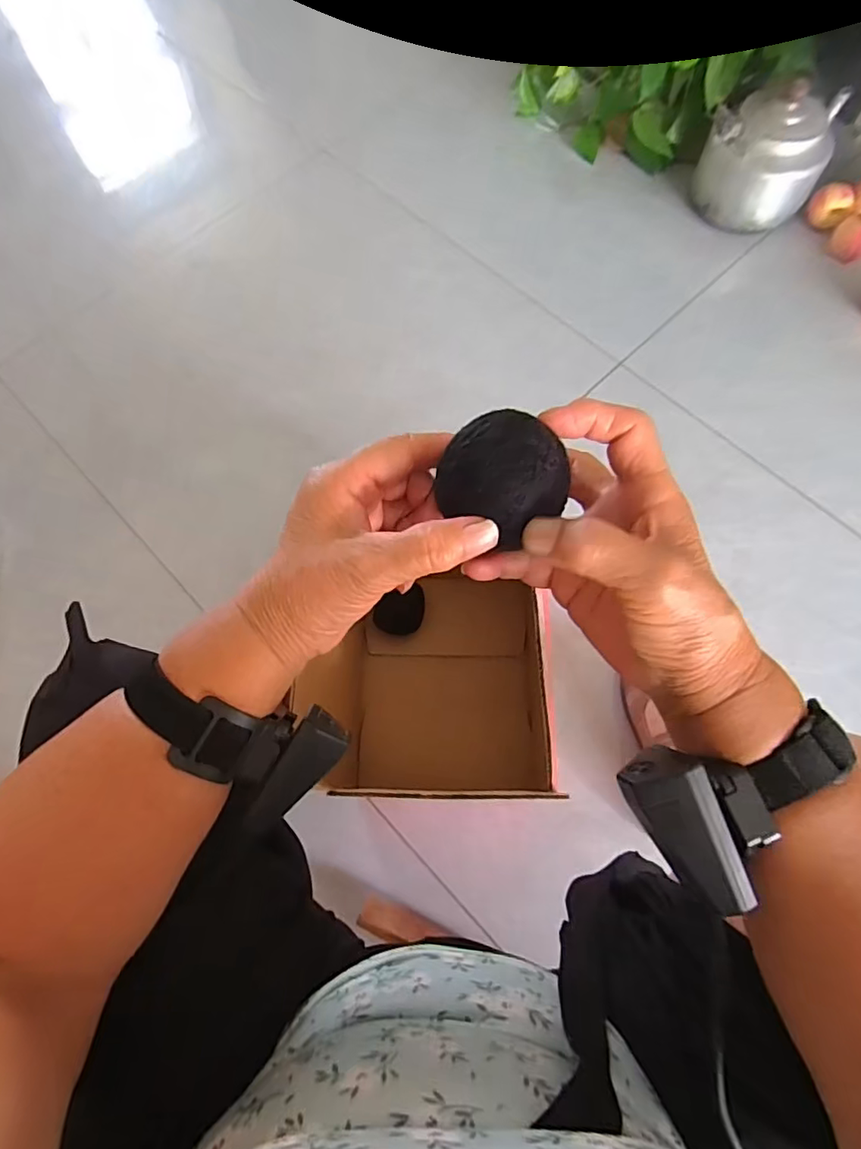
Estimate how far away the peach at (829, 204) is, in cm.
102.8
